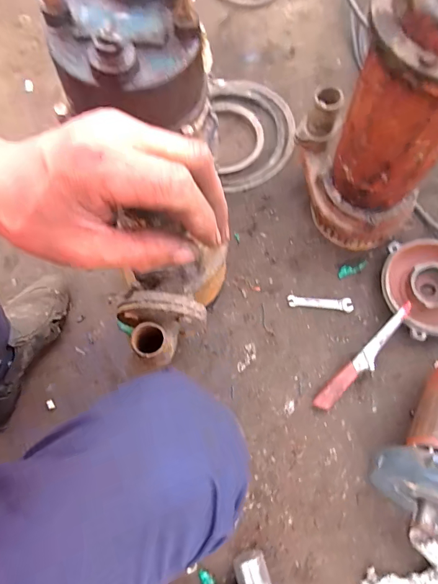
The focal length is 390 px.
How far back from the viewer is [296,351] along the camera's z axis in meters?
0.695

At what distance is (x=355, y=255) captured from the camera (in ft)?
2.460

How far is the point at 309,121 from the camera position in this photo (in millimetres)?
707

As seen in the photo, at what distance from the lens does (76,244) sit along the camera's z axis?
20.4 centimetres

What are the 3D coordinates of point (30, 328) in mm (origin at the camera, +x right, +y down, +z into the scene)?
(-314, 65, 651)

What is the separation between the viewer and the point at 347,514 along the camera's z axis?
59.0 cm

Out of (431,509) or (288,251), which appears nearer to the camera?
(431,509)

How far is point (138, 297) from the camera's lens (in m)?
0.556

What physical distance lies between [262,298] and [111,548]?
55.2 cm

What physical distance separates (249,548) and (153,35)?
2.160ft

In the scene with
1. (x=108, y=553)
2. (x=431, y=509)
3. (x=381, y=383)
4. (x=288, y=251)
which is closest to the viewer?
(x=108, y=553)

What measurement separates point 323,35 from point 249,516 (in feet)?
3.316

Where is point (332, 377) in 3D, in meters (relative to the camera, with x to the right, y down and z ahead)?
(0.200, 0.153, 0.663)

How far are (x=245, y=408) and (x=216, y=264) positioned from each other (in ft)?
0.839

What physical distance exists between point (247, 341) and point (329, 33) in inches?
28.36

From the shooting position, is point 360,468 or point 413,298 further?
point 413,298

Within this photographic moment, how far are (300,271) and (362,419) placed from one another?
296mm

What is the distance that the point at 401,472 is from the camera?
0.505m

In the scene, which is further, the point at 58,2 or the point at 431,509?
the point at 431,509

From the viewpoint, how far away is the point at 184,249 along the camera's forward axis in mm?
215

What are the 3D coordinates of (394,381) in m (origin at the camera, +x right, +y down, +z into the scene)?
(0.315, 0.162, 0.669)

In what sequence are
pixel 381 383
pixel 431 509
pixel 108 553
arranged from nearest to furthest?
pixel 108 553 < pixel 431 509 < pixel 381 383

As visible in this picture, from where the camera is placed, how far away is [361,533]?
1.890 ft
